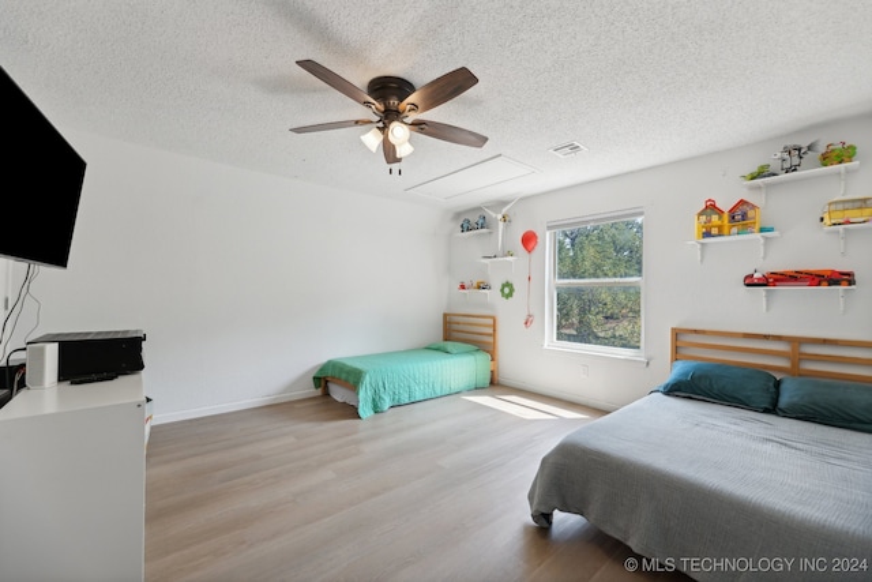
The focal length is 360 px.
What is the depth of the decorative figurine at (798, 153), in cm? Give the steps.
Edge pixels: (773, 155), (819, 149)
Real size ≈ 34.1 cm
Apparent size = √((819 - 773)² + (155 - 149)²) = 46 px
Distance from the camera = focal length · real size / apparent size = 360 · 34.1 / 46 = 266.9 cm
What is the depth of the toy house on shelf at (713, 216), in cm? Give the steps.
Edge pixels: (710, 198), (710, 237)
Real size ≈ 33.2 cm
Apparent size = 237 - 198 = 39 px
Distance from the camera = focal length · real size / apparent size = 360 · 33.2 / 39 = 306.5 cm
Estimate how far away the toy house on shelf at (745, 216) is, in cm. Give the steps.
Edge pixels: (743, 198), (743, 233)
Real size ≈ 27.9 cm
Apparent size = 233 - 198 = 35 px
Distance from the camera = focal length · real size / apparent size = 360 · 27.9 / 35 = 287.0 cm
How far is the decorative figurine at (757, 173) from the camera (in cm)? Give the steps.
Edge pixels: (741, 178), (774, 171)
Real size ≈ 26.4 cm
Apparent size = √((774 - 741)² + (178 - 171)²) = 34 px
Distance from the camera = focal length · real size / apparent size = 360 · 26.4 / 34 = 279.5 cm
